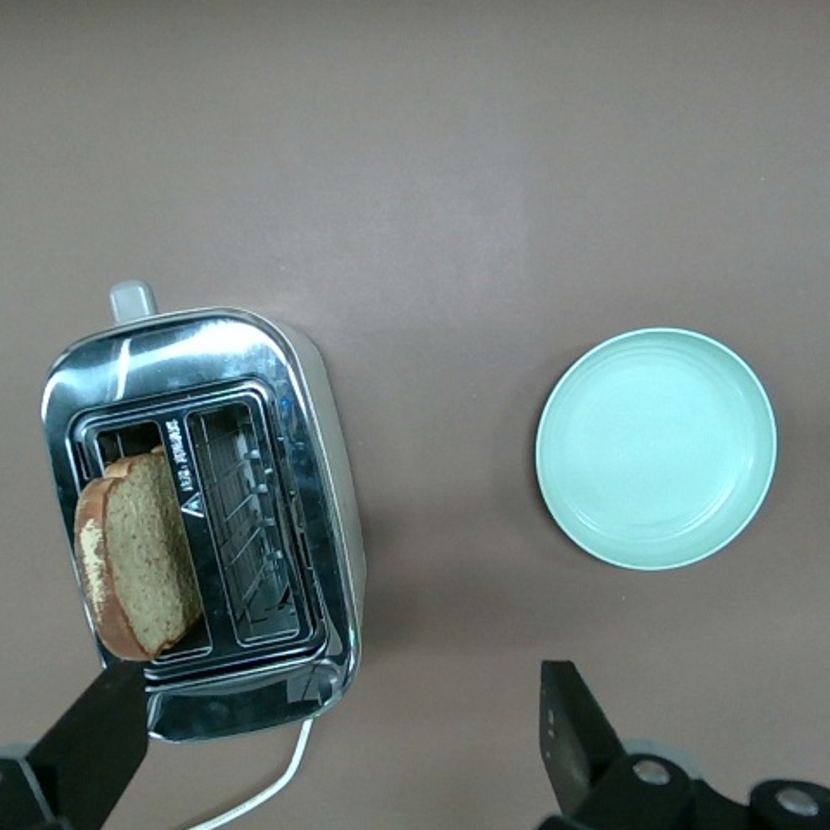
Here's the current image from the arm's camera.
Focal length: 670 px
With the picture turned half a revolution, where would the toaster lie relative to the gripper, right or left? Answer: Right.
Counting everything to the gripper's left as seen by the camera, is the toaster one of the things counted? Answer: Yes.
